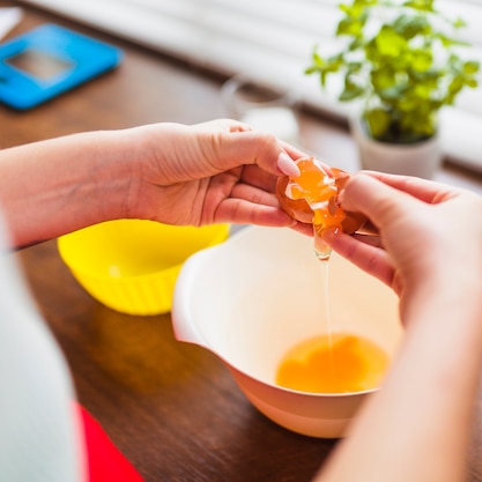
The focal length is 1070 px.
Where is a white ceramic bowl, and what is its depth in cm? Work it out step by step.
Pixel: (279, 317)
Edge pixels: (186, 261), (371, 391)
Size in the image = √((371 - 186)² + (391 - 261)²) = 226 px
Real size ≈ 19.8 cm
Depth = focal length · real size / size in the image = 1070 · 19.8 / 226 = 93.7 cm
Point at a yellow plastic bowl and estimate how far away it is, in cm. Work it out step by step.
Pixel: (134, 260)
Edge pixels: (71, 269), (227, 237)
Size in the image = √((227 - 71)² + (269 - 237)²) = 159 px
Real size ≈ 15.1 cm
Depth = focal length · real size / size in the image = 1070 · 15.1 / 159 = 101.6 cm
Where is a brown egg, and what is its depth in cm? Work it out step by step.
Pixel: (304, 207)
Edge pixels: (275, 186), (365, 219)
Size in the image = √((365 - 275)² + (219 - 186)²) = 96 px
Real size ≈ 7.7 cm
Depth = focal length · real size / size in the image = 1070 · 7.7 / 96 = 85.8 cm
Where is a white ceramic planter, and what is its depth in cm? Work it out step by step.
Pixel: (397, 154)
Edge pixels: (356, 142), (440, 165)
Size in the image = √((440 - 356)² + (165 - 142)²) = 87 px
Real size ≈ 8.4 cm
Depth = focal length · real size / size in the image = 1070 · 8.4 / 87 = 103.3 cm
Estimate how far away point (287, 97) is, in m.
1.183
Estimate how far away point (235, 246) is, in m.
0.918
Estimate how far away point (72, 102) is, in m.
1.269
